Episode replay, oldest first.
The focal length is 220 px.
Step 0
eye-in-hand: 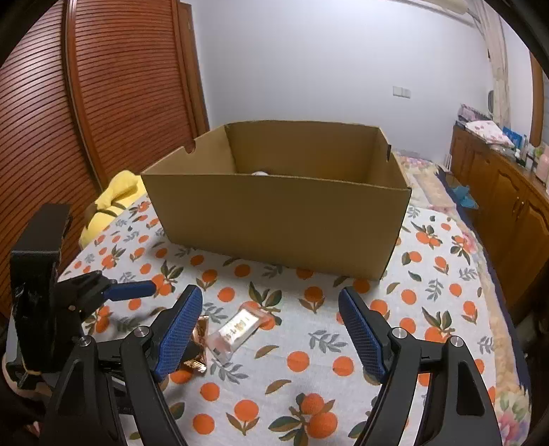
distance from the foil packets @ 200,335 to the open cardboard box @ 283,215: 14.5 centimeters.
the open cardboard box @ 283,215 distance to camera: 20.9 centimeters.
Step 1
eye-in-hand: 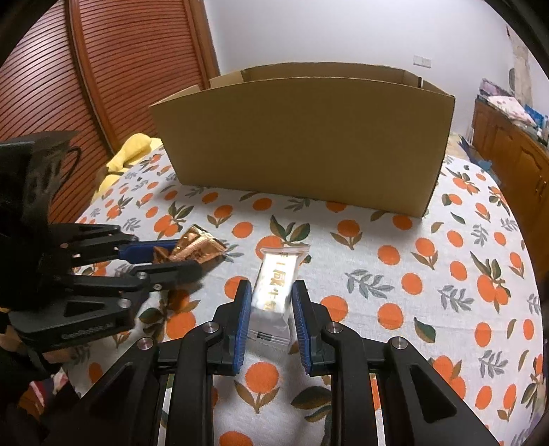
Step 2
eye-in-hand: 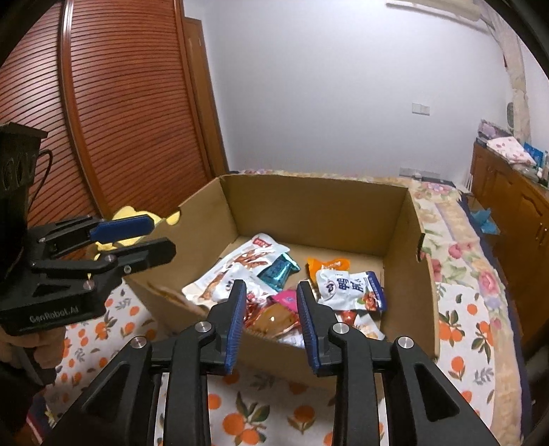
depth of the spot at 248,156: 223.8 centimeters.
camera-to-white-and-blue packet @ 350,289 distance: 23.9 centimeters.
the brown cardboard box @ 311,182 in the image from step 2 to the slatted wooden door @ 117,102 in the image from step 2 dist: 88.8 centimeters.
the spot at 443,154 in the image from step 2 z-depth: 146.2 centimeters.
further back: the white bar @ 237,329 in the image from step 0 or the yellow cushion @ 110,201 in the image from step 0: The yellow cushion.
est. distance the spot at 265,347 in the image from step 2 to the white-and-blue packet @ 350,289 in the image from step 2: 14.8 centimeters.
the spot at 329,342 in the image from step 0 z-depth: 18.1 centimeters.
